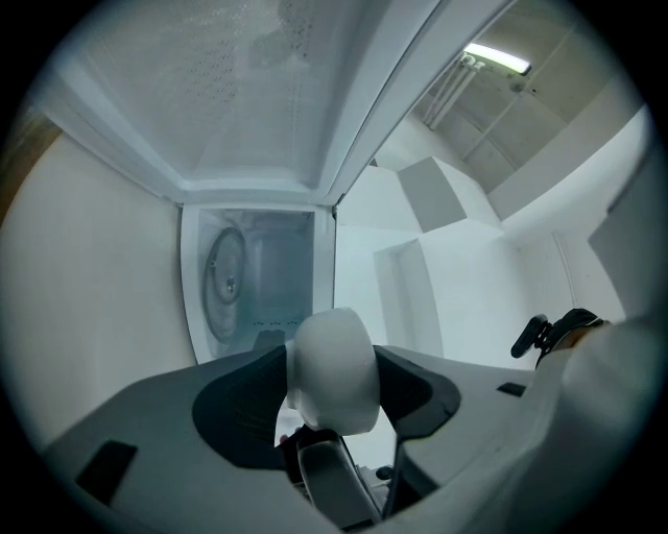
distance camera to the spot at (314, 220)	223 millimetres
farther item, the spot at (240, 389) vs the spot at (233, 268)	the spot at (233, 268)
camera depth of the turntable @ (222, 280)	273 millimetres
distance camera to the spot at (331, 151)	108 millimetres
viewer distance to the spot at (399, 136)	1095 millimetres
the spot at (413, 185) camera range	657 millimetres
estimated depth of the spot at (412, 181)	662 millimetres
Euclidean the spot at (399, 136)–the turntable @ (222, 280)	1644 millimetres
